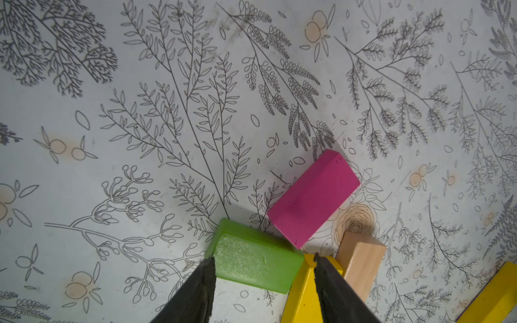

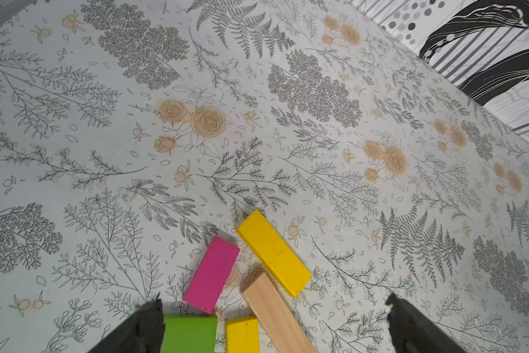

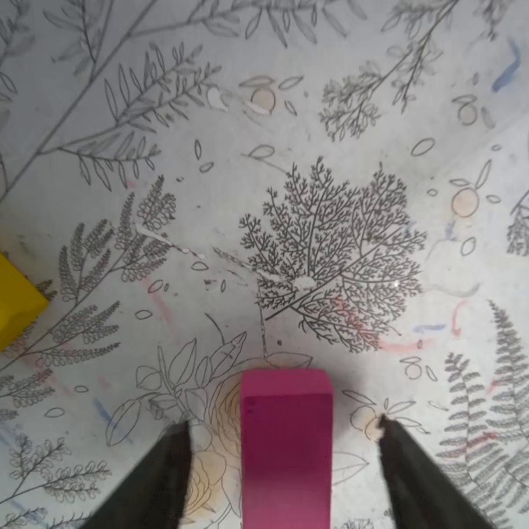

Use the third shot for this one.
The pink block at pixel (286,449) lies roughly 0.9 centimeters from the fingertips.
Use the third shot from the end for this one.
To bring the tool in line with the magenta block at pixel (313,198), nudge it right.
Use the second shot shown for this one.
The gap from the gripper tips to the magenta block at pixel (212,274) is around 15.3 centimeters.
